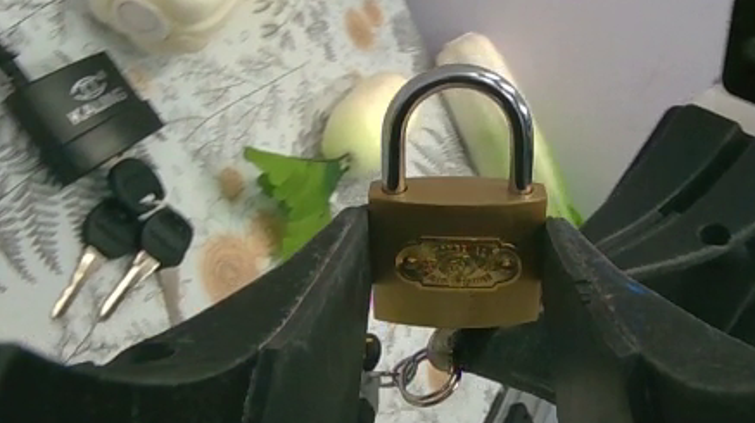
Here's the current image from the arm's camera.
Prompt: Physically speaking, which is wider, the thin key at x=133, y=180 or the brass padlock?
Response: brass padlock

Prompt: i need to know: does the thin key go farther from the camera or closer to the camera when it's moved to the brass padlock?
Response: closer

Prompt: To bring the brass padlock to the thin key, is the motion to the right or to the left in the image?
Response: left

